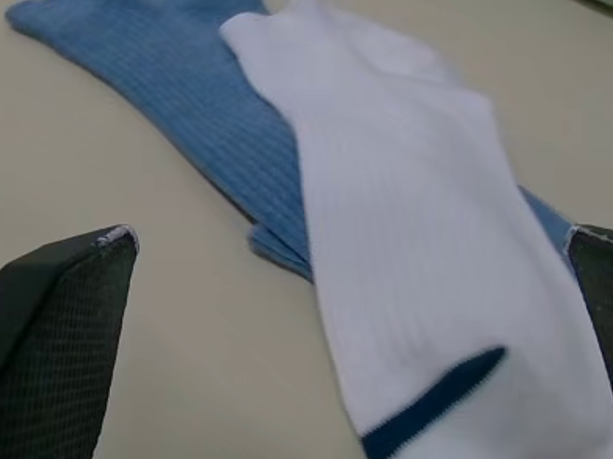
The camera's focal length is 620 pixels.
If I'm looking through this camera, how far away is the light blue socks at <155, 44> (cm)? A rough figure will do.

23 cm

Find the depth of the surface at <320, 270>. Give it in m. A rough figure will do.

0.17 m

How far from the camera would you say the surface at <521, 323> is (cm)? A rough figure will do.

16 cm

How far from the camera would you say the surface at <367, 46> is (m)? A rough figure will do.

0.25 m

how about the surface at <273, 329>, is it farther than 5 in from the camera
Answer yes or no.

yes

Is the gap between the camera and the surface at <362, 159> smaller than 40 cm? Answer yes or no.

yes

